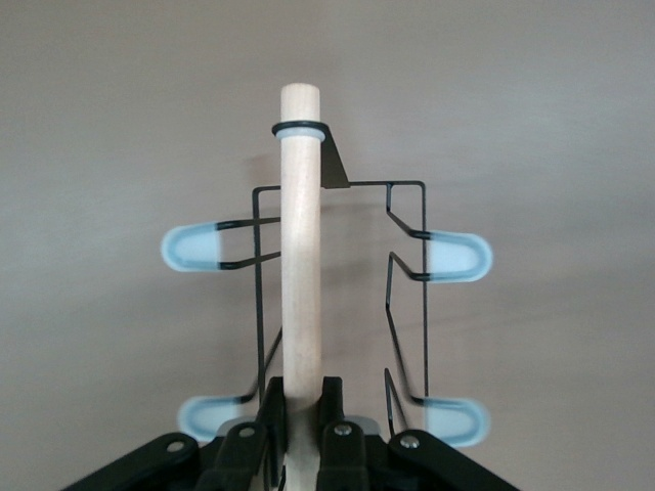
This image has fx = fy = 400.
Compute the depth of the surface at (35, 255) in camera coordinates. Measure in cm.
Close to 42.0cm.
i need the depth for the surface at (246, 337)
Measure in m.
The camera is 0.416m from the surface at (246, 337).
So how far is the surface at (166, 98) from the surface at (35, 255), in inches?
The distance is about 8.6in.
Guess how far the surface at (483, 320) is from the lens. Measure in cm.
That's 40.1cm.
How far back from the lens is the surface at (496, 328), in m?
Approximately 0.401m.
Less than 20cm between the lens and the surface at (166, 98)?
no
